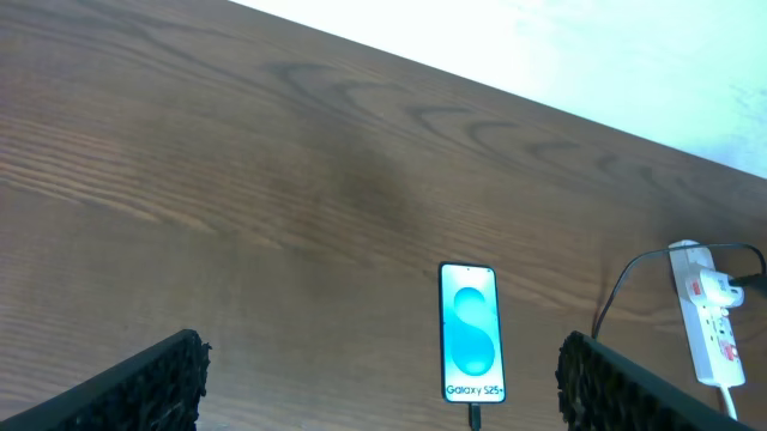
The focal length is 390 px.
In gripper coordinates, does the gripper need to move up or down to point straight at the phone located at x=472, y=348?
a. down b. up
a
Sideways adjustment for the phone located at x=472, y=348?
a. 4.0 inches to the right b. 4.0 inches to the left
a
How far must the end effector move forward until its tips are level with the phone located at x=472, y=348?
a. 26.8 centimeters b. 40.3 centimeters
a
